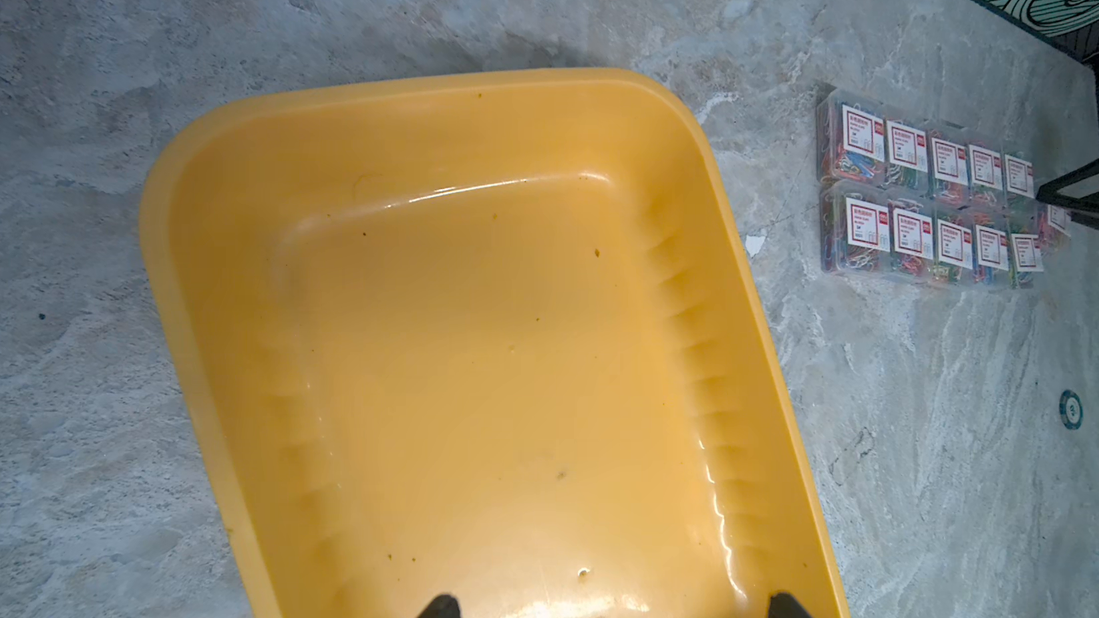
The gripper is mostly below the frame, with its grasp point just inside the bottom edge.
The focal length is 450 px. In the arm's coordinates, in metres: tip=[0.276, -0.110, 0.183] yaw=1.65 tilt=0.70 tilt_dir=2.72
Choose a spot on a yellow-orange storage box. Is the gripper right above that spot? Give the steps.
Yellow-orange storage box: at (463, 365)
Where the gripper would land: (496, 491)
Error right in the picture ≈ -0.021 m
Error up in the picture ≈ 0.066 m
Picture right, in the arm's axes = (cos(yaw), sin(yaw)) = (cos(1.65), sin(1.65)) = (-0.079, 0.997)
Picture up, in the arm's axes = (-sin(yaw), cos(yaw)) = (-0.997, -0.079)
Move = error right * picture right + error up * picture up = -0.021 * (-0.079, 0.997) + 0.066 * (-0.997, -0.079) = (-0.064, -0.026) m
Target = tip + move = (0.276, -0.110) + (-0.064, -0.026) = (0.212, -0.136) m
Distance to move = sqrt((-0.064)^2 + (-0.026)^2) = 0.069 m
Lined up (within 0.02 m)? 0.069 >= 0.02, so no
